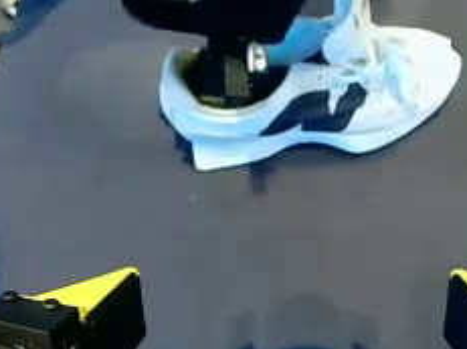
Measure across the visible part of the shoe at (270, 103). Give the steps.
True size ≈ 24.4 cm
Opposite edges: (190, 144), (415, 29)
Apparent size = √((415 − 190)² + (144 − 29)²) = 253 px
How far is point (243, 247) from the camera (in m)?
0.38
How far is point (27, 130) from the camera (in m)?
0.44
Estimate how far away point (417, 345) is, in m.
0.34
